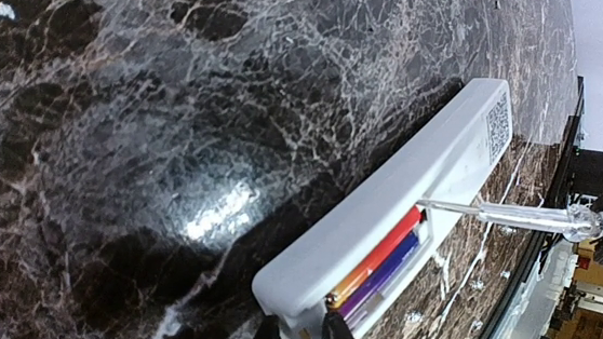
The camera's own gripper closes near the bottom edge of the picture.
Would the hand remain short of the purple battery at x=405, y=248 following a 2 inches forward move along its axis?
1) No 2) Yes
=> 1
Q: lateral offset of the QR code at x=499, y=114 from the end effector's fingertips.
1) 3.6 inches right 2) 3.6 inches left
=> 1
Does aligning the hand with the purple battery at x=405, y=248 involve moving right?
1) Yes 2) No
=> 1
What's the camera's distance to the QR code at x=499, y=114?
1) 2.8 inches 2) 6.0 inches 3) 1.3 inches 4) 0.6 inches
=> 2
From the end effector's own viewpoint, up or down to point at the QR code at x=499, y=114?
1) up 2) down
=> 1
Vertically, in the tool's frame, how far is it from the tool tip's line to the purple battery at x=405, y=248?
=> 0.3 inches up
